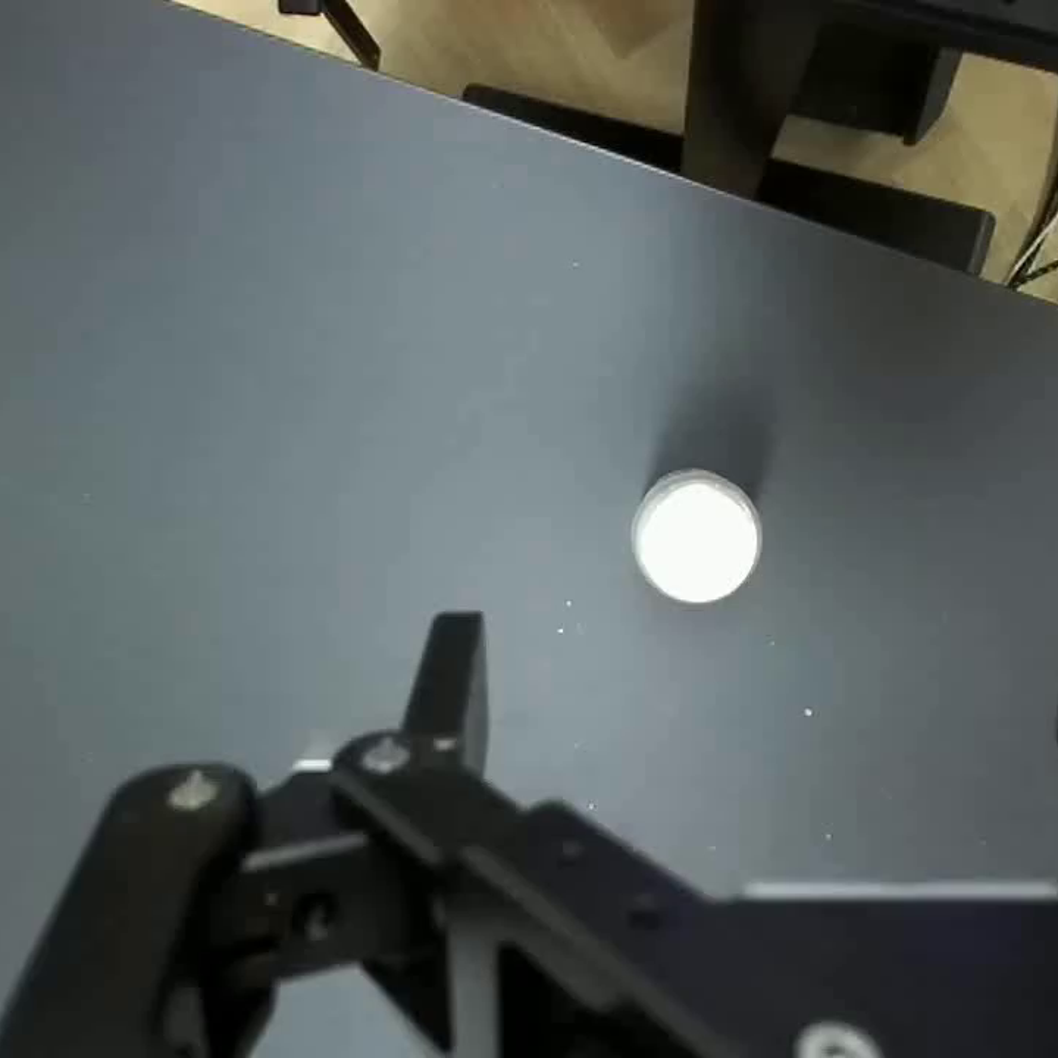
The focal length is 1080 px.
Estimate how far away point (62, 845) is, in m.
0.537
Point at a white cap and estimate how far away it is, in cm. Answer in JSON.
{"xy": [695, 519], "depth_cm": 39.1}
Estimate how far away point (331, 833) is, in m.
0.111
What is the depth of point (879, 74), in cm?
120.4
